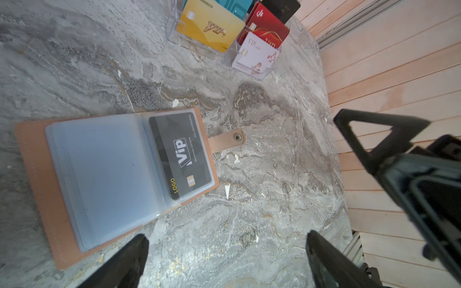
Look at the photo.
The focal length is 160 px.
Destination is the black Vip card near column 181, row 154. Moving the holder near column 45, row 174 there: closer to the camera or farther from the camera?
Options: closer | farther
farther
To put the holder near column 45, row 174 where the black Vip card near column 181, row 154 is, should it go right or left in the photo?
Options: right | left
right
